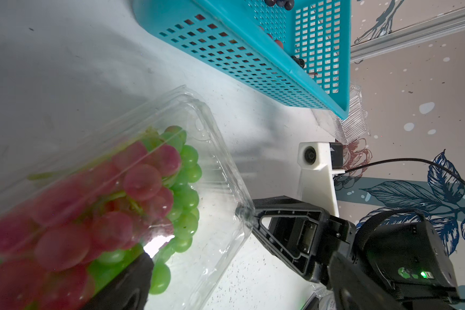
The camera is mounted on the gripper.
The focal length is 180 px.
Shift needed to aim at the green light located at 423,274, excluding any forward motion?
(A) 177 millimetres left / 85 millimetres up
(B) 177 millimetres right / 85 millimetres up
(C) 177 millimetres left / 85 millimetres down
(D) 177 millimetres right / 85 millimetres down

(D) 177 millimetres right / 85 millimetres down

depth from camera for the green light located at 423,274
(A) 338 millimetres
(B) 174 millimetres
(C) 89 millimetres

(B) 174 millimetres

